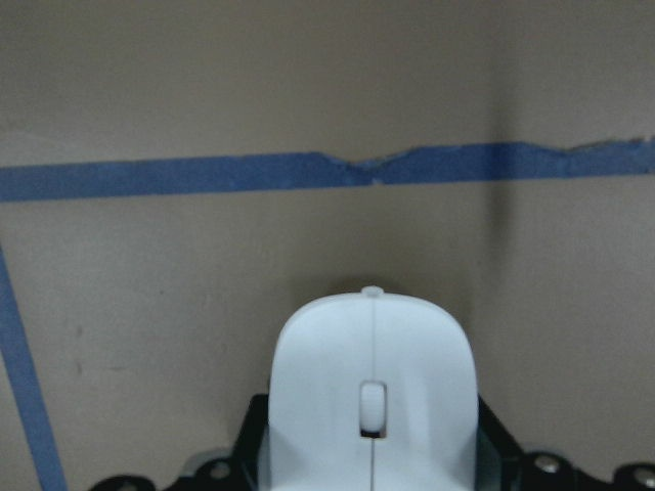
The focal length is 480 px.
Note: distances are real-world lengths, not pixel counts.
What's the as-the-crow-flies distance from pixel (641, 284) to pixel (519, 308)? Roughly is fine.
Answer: 34 mm
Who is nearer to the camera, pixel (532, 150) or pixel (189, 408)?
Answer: pixel (532, 150)
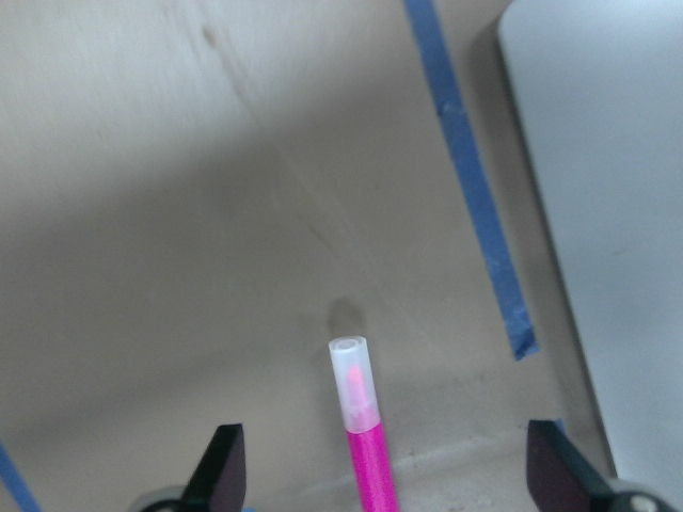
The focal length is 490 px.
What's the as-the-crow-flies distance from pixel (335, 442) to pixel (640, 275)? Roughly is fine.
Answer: 139 mm
